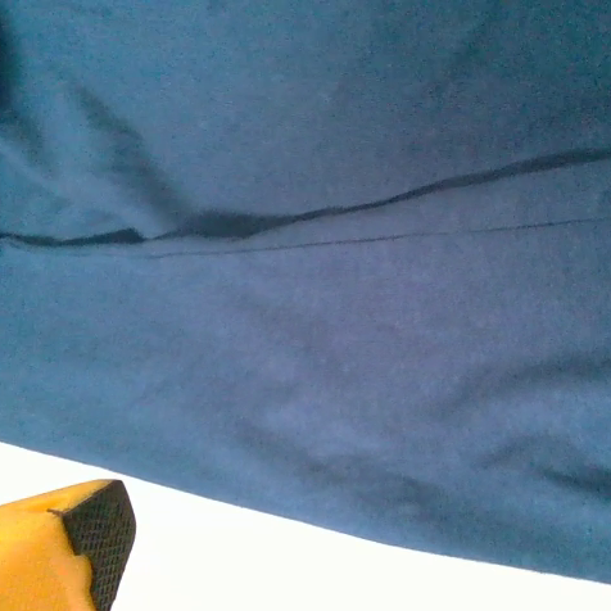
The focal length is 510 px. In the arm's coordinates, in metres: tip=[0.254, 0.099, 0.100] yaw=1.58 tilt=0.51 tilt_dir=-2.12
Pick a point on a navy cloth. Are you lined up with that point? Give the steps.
Navy cloth: at (403, 272)
Going straight down, the gripper lands at: (490, 371)
Error right in the image ≈ -0.032 m
Error up in the image ≈ 0.033 m
Image right, in the arm's axes = (cos(yaw), sin(yaw)) = (cos(1.58), sin(1.58)) = (-0.009, 1.000)
Image up, in the arm's axes = (-sin(yaw), cos(yaw)) = (-1.000, -0.009)
Move = error right × image right + error up × image up = -0.032 × (-0.009, 1.000) + 0.033 × (-1.000, -0.009) = (-0.033, -0.032) m
Goal = tip + move = (0.254, 0.099) + (-0.033, -0.032) = (0.221, 0.067) m
Length of the move = √((-0.033)² + (-0.032)²) = 0.046 m
Lined up (within 0.02 m)? 0.046 ≥ 0.02, so no
